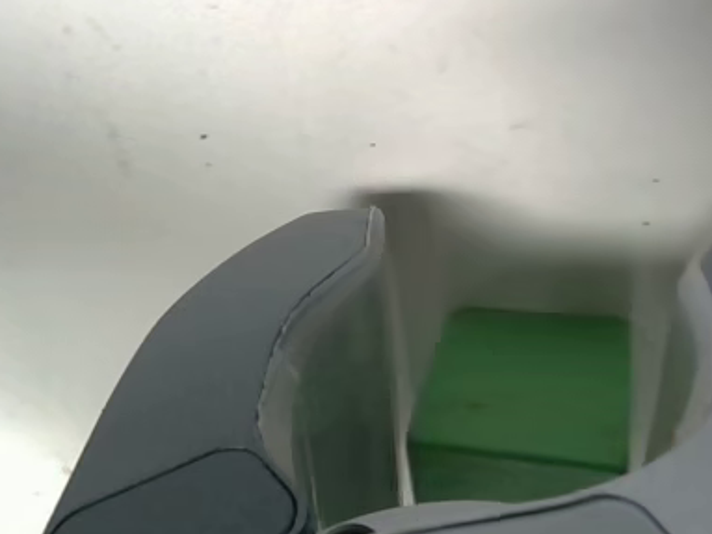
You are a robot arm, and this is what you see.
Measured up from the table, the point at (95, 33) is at 0.0 centimetres.
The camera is 12.6 centimetres above the table.
